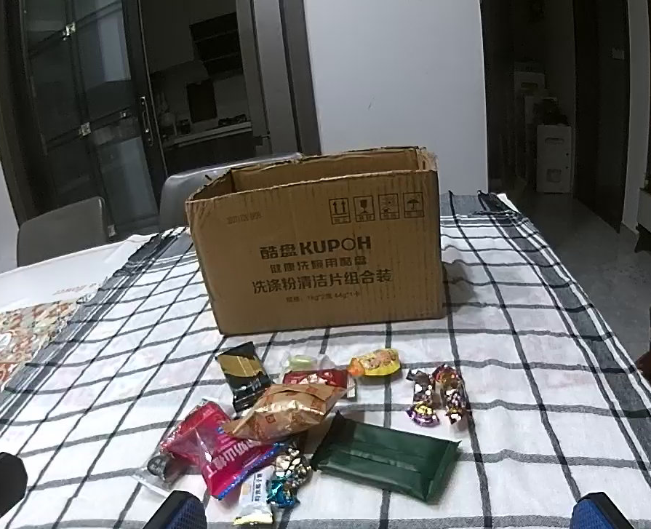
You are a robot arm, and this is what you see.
Work out how far the gold-brown bag near (291, 410) is from the red packet near (218, 447). Use centimeters. Format: JSON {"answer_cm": 6.0}
Work out how far the open cardboard box near (320, 250) is from the dark green pack near (390, 459). Use centimeters. Format: JSON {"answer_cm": 20.9}
Work out how far the surface at (278, 53) is from the surface at (67, 168). Use centimeters. Format: JSON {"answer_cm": 113.3}
